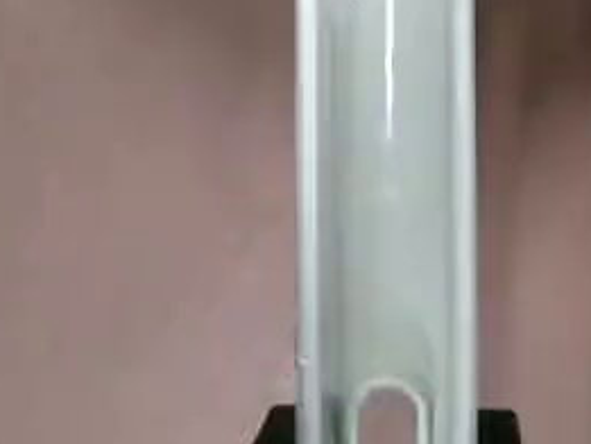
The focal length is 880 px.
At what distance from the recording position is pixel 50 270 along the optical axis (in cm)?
27.0

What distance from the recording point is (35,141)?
26.2 cm

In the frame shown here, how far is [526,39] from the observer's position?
234 mm

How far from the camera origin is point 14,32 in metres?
0.256

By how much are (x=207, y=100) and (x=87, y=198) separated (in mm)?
45

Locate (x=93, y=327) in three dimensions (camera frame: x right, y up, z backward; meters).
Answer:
(-0.058, -0.030, -0.272)

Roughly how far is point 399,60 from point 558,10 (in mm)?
104

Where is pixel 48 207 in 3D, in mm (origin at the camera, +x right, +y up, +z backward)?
(-69, 5, -266)

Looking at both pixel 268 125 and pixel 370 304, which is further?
pixel 268 125

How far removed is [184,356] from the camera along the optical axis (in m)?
0.270

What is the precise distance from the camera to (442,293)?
148 mm

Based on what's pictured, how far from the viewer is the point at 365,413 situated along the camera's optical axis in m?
0.157

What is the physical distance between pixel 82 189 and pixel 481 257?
0.379ft

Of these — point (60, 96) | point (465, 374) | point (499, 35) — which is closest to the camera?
point (465, 374)

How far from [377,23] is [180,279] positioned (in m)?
0.135

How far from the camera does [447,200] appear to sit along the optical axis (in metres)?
0.147

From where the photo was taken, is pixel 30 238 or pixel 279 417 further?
pixel 30 238

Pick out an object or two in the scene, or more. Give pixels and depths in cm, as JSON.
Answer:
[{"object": "dustpan", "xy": [392, 44], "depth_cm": 14.8}]
